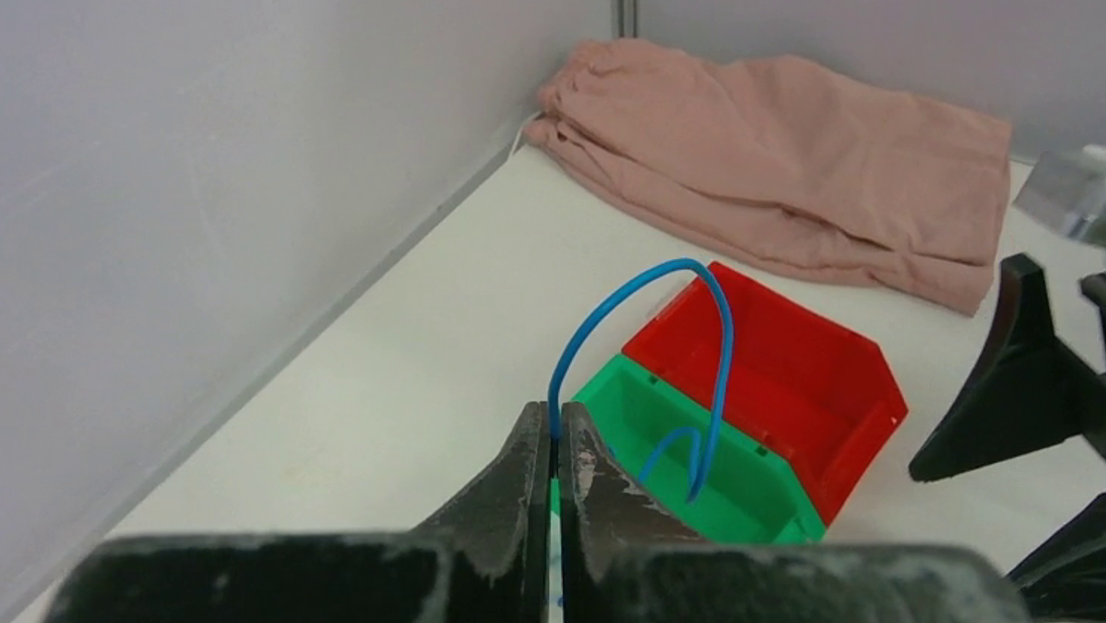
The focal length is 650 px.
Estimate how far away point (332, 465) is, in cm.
52.8
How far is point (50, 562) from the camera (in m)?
0.49
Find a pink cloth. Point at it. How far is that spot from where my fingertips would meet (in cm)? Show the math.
Where the fingertips would meet: pixel (557, 414), depth ~ 14.9 cm
Pink cloth: pixel (831, 177), depth ~ 65.5 cm
Forward = object depth - fingertip depth = 65.5 - 14.9 = 50.6 cm
Right of the fingertips ~ 27.2 cm
Down from the fingertips ~ -17.7 cm
Straight-line distance = sqrt(forward**2 + right**2 + down**2) = sqrt(50.6**2 + 27.2**2 + (-17.7)**2) = 60.1 cm
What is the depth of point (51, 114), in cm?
39.0
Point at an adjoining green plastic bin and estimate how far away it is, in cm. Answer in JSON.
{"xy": [752, 506], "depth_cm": 45.5}
